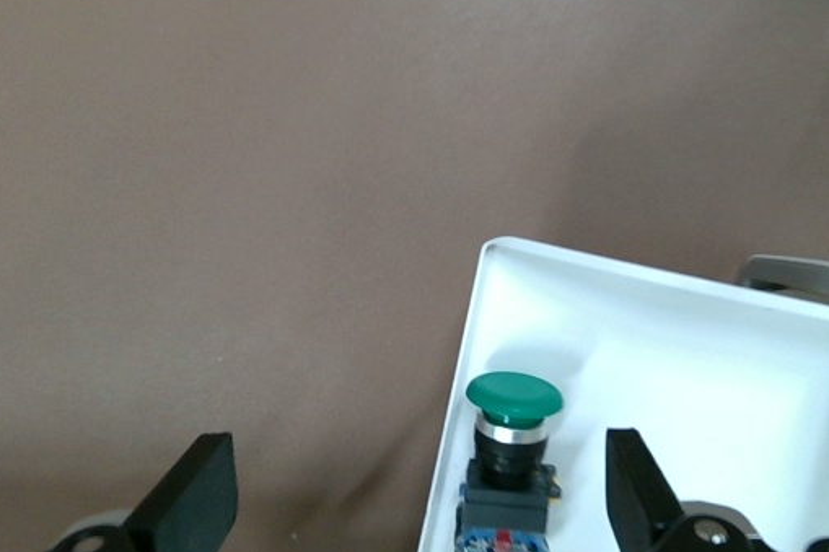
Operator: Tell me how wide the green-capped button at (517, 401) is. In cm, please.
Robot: 3.7 cm.
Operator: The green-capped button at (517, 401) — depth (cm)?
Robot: 23.9 cm.
